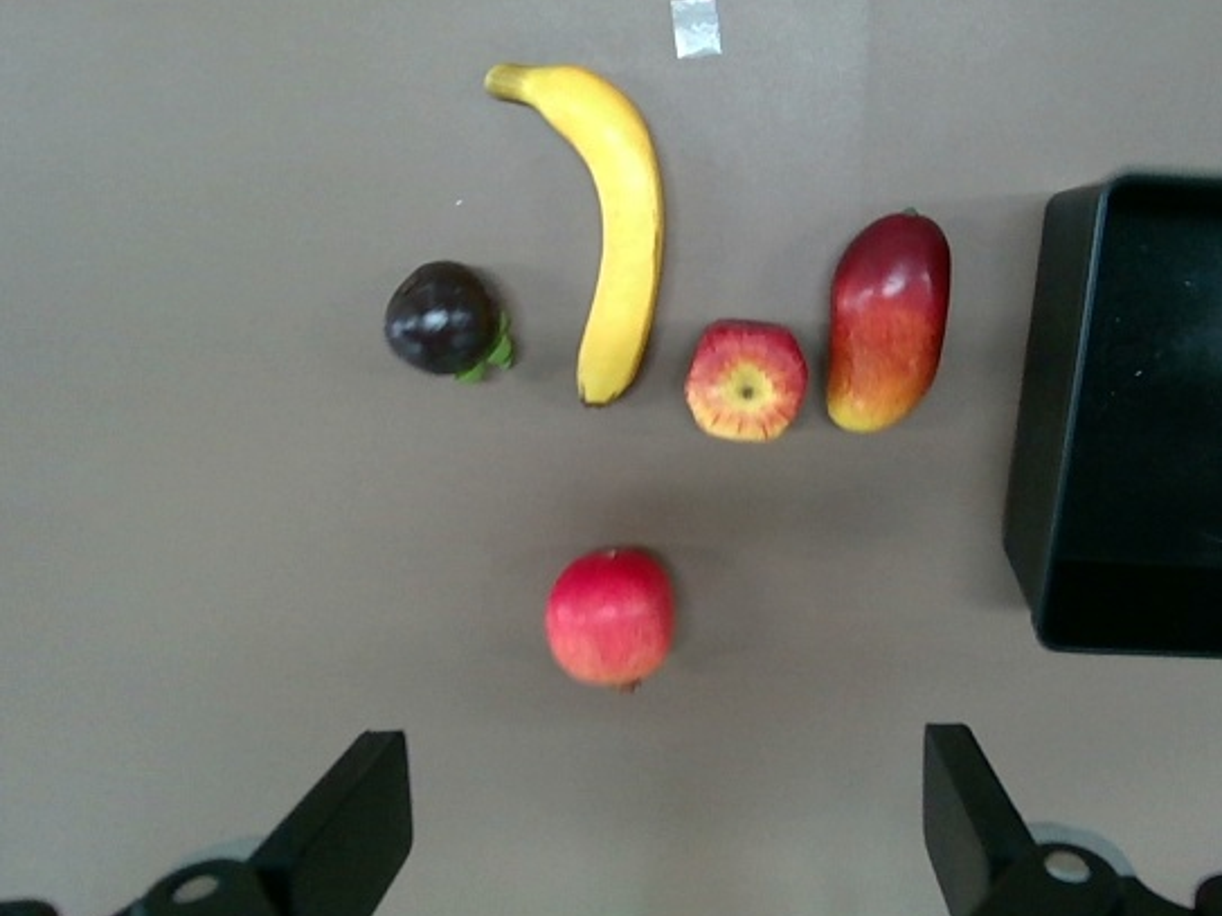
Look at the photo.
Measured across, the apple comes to sixty-three millimetres.
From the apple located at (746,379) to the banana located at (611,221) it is one hundred nine millimetres.
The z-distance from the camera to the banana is four hundred fifty-eight millimetres.
